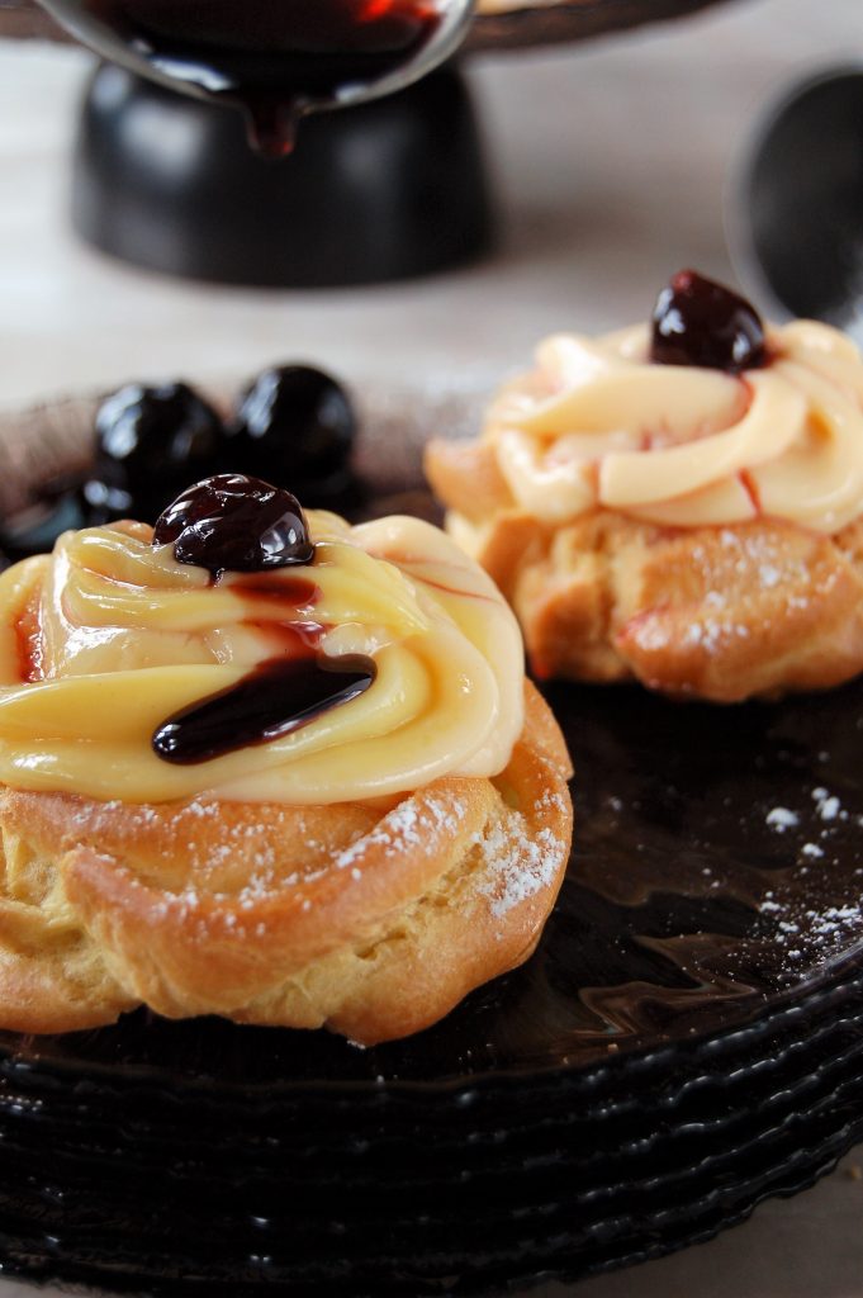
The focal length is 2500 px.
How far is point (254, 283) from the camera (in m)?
0.58
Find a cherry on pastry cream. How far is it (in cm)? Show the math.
Location: (235, 526)
Opposite edges: (157, 521), (308, 531)
Span in pixels = sqrt((308 - 157)**2 + (531 - 521)**2) = 151 px
Real span ~ 1.8 cm
Depth = focal length * real span / span in pixels = 2500 * 1.8 / 151 = 29.8 cm
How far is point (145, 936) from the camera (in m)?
0.28
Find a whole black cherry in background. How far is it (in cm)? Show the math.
Location: (150, 450)
Opposite edges: (88, 522), (198, 394)
Span in pixels = sqrt((198 - 88)**2 + (522 - 394)**2) = 169 px
Real span ~ 2.8 cm
Depth = focal length * real span / span in pixels = 2500 * 2.8 / 169 = 41.4 cm
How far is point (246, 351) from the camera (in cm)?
55.7
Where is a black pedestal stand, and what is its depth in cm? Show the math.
Location: (283, 205)
Opposite edges: (76, 178), (485, 194)
Span in pixels = sqrt((485 - 76)**2 + (194 - 178)**2) = 409 px
Real span ~ 9.1 cm
Depth = focal length * real span / span in pixels = 2500 * 9.1 / 409 = 55.6 cm
